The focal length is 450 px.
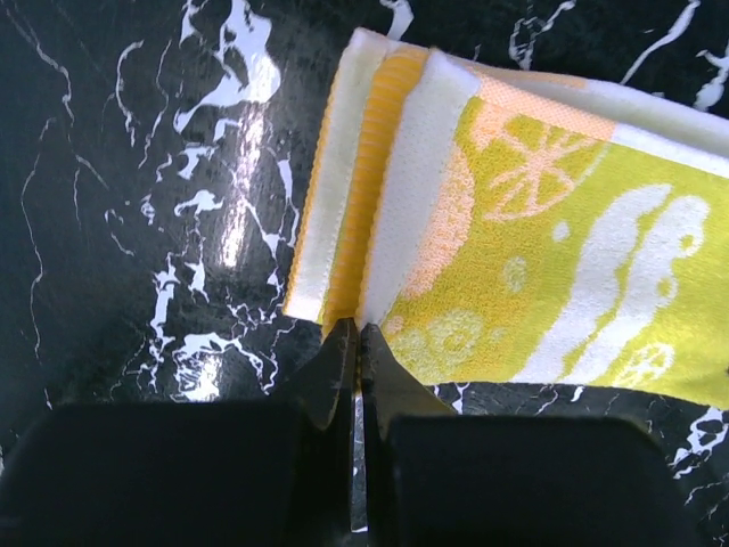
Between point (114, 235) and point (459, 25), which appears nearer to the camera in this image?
point (459, 25)

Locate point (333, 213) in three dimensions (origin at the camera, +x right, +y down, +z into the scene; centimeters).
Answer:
(-1.3, -2.5, 17.3)

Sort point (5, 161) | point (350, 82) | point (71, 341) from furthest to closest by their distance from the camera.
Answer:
1. point (71, 341)
2. point (5, 161)
3. point (350, 82)

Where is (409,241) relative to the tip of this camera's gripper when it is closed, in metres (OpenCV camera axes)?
(0.018, -0.033, 0.014)

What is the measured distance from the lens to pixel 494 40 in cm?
16.7

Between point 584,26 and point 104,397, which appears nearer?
point 584,26

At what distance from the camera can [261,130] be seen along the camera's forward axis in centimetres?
18.3

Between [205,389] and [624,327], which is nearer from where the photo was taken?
[624,327]

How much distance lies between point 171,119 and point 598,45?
0.560 ft

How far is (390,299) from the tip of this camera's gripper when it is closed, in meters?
0.022

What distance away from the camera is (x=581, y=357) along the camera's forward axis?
0.201 metres

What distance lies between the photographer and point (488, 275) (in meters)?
0.177

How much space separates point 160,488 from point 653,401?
0.289 meters

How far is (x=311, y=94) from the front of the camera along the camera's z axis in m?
0.176

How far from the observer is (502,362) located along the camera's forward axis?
19.6cm

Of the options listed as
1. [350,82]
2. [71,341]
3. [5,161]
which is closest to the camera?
[350,82]

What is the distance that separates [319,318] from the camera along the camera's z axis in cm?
19.2

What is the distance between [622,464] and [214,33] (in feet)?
0.614

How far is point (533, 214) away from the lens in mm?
170

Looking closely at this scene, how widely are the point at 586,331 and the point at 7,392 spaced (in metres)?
0.307

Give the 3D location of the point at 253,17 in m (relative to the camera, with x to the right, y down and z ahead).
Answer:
(-0.042, -0.097, 0.164)

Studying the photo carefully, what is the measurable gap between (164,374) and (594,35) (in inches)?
10.07

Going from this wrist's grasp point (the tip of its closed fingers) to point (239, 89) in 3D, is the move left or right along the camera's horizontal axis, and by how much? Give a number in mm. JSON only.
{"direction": "left", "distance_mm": 48}

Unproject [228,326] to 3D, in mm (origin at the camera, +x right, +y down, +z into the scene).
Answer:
(-71, 25, 228)

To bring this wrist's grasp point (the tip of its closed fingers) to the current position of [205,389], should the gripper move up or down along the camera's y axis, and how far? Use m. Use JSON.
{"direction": "down", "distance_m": 0.043}

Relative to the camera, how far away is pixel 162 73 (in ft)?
0.566

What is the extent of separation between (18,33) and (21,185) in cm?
6.2
